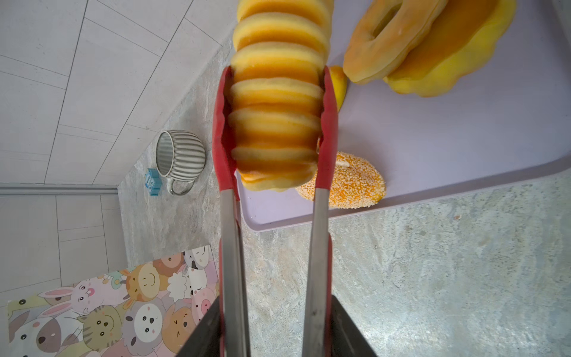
Q1. How far is the ribbed grey mug in front of your fingers, counting only the direction they point? In centimeters, please.
A1. 31.7

Q2. How far is the tray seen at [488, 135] in front of your fingers, counting only the direction they point? In centimeters, please.
A2. 12.5

Q3. Left or right: which way must the jaws travel to line up with the tray?
A3. right

Q4. Check: the ribbed grey mug lies to the left of the end effector?
A4. yes

